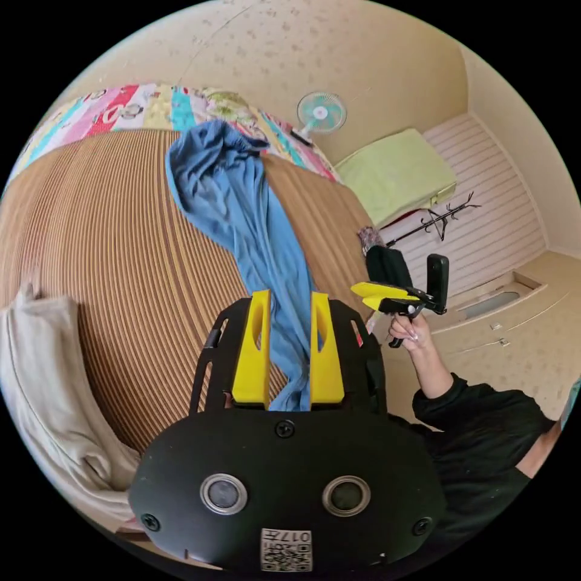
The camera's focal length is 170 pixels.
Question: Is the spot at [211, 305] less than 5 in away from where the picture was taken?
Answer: nope

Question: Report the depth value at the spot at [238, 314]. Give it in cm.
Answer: Estimated at 9.9 cm.

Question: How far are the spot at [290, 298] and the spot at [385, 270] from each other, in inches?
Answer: About 22.4 in.

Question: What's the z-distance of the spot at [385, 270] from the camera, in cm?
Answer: Approximately 71.1 cm.

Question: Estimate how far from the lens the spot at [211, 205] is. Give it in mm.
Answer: 308 mm.

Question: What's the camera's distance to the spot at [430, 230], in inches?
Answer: The camera is 63.2 in from the spot at [430, 230].

